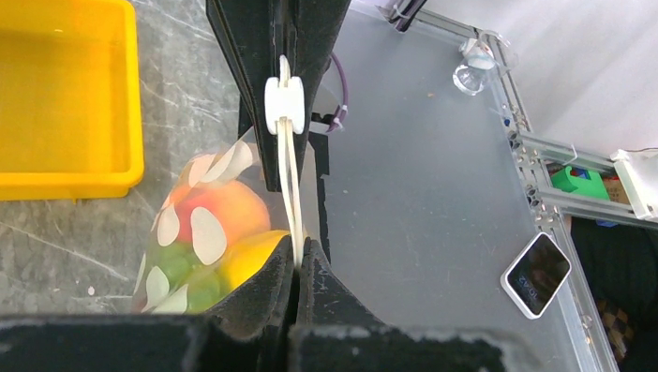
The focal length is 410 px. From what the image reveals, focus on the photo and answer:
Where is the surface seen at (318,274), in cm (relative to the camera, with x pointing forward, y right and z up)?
(10.5, -0.3, -2.3)

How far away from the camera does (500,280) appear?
1.954 feet

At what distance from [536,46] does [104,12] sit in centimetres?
115.5

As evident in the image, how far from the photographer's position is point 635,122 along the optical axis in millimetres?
1704

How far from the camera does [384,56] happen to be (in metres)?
0.73

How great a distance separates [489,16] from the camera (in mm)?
1024

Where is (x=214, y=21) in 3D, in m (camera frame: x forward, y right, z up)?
(0.119, -0.034, 0.049)

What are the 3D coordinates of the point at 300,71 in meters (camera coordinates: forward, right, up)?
(0.119, -0.008, 0.033)

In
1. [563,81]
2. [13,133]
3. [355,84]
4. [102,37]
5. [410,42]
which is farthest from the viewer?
[563,81]

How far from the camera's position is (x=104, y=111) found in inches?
18.33

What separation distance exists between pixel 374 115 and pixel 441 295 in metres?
0.29

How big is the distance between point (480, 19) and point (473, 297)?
0.75 m

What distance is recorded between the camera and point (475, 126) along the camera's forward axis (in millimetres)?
749

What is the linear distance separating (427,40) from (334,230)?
0.50 m

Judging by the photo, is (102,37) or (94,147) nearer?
(94,147)

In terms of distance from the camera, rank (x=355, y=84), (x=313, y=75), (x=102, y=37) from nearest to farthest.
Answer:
(x=313, y=75) → (x=102, y=37) → (x=355, y=84)

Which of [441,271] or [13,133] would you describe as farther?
[441,271]

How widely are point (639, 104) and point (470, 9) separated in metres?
1.08

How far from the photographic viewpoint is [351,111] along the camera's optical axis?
0.63 m

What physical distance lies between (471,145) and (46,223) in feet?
2.07

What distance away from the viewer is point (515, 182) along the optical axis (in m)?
0.72

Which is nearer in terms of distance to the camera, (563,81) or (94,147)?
(94,147)

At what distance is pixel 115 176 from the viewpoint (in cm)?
37.4
